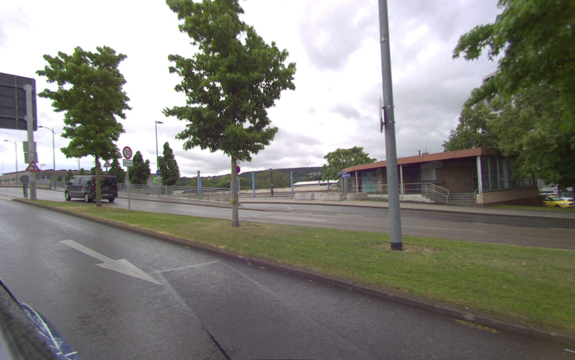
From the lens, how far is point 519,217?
52.1 ft

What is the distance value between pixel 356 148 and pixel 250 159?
177 feet

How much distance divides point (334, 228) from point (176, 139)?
20.8ft

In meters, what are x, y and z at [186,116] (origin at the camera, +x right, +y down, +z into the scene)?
(-2.48, -1.55, 7.71)

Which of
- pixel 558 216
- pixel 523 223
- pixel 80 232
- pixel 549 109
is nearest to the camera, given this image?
pixel 80 232

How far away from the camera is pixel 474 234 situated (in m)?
9.90

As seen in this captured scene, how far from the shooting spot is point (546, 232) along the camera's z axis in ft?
35.2

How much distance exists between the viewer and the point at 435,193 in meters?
25.0

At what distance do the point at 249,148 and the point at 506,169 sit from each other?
21.5 metres

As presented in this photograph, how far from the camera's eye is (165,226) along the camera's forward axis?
8862 mm

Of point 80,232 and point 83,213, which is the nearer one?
point 80,232

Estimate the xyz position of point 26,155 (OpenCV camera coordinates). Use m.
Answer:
(-18.00, -1.61, 20.95)

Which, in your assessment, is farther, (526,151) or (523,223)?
(526,151)

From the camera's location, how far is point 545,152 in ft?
55.9

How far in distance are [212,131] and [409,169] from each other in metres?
26.8

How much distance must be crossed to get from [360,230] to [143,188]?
975 inches

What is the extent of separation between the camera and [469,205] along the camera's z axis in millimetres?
20286

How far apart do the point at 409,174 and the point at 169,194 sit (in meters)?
23.8

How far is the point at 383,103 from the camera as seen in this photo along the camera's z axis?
227 inches

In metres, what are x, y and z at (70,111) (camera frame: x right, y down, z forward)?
(-10.21, -3.16, 14.35)

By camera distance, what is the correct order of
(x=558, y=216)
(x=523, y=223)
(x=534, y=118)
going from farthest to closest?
(x=534, y=118) → (x=558, y=216) → (x=523, y=223)

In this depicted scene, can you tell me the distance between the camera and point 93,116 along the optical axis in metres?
14.0

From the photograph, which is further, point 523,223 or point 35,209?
point 35,209
